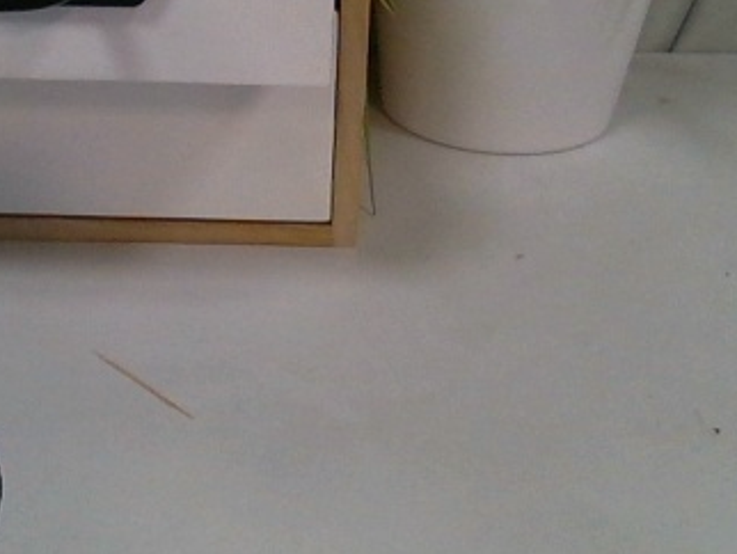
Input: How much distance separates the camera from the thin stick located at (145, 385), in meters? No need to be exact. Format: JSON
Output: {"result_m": 0.34}
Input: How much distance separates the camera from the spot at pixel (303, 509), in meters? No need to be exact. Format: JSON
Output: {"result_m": 0.30}
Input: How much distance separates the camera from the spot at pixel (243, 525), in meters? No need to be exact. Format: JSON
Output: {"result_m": 0.29}
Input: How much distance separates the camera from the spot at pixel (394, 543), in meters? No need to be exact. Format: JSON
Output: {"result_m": 0.29}
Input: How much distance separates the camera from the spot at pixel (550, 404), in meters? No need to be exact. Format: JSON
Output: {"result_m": 0.35}
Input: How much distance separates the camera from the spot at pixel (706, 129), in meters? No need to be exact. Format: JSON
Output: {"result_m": 0.57}
